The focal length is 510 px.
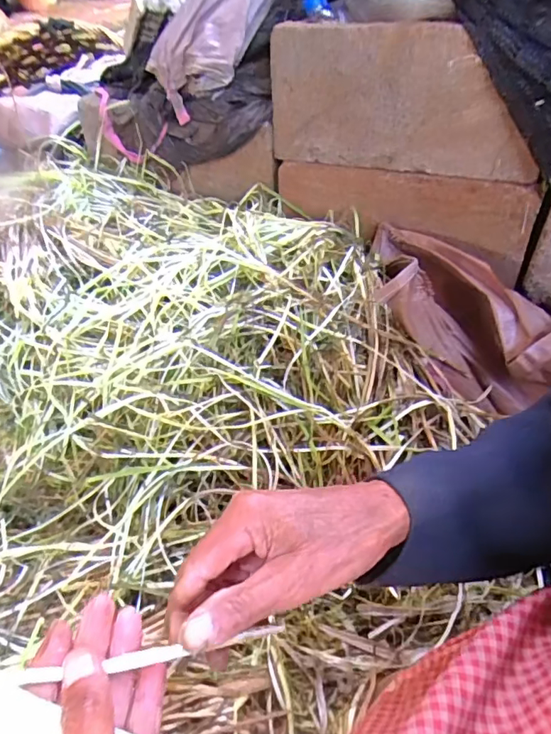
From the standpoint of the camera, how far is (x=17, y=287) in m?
0.67

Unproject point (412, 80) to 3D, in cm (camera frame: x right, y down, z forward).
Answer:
(18.4, -38.4, 66.7)

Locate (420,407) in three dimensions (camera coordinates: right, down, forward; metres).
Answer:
(0.170, 0.047, 0.607)

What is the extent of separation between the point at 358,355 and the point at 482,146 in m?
0.34

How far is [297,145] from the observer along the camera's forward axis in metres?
0.78

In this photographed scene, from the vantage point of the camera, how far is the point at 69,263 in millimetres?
746

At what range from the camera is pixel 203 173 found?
0.87 meters

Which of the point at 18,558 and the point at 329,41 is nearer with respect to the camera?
the point at 18,558

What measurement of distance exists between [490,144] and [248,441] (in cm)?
51.0

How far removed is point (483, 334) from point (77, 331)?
0.58 m

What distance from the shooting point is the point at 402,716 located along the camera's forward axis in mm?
381

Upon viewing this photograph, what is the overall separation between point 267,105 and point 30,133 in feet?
1.64

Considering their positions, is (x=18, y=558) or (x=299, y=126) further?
(x=299, y=126)

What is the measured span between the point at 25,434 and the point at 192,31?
25.50 inches

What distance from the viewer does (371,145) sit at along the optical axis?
2.420 ft

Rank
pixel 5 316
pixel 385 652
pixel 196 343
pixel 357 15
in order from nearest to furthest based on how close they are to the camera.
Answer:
pixel 385 652 < pixel 196 343 < pixel 5 316 < pixel 357 15

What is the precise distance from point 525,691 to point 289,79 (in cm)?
73.0

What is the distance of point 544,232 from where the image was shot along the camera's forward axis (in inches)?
27.70

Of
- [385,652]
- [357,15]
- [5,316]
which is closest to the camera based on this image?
[385,652]

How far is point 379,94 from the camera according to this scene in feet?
2.25

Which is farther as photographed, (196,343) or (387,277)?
(387,277)

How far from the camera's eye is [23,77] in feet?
5.20

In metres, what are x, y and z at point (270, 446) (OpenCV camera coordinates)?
(-0.006, 0.090, 0.585)
